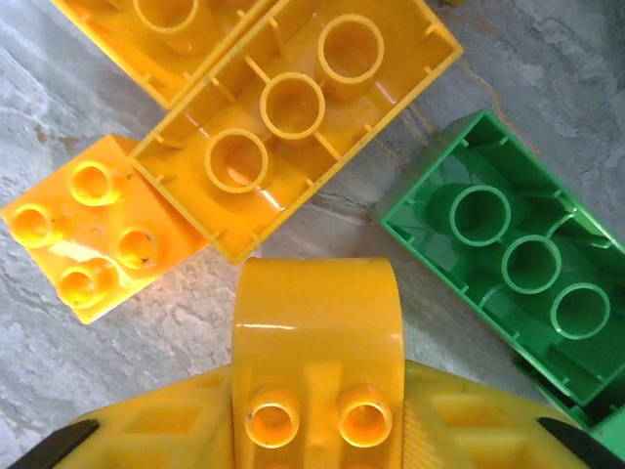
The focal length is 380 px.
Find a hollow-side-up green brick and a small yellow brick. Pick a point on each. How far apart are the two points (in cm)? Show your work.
Hollow-side-up green brick: at (518, 283), depth ≈ 8.4 cm
Small yellow brick: at (93, 230), depth ≈ 8.3 cm
Gap in the image plane ≈ 9.4 cm
Depth gap = 8.4 − 8.3 = 0.1 cm
Straight-line distance = √(gap in the image plane² + depth gap²) = √(9.4² + 0.1²) = 9.4 cm
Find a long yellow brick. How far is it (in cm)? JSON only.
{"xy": [294, 117], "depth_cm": 8.5}
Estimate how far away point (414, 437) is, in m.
0.067
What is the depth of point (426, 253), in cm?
9.9
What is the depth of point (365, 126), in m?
0.080
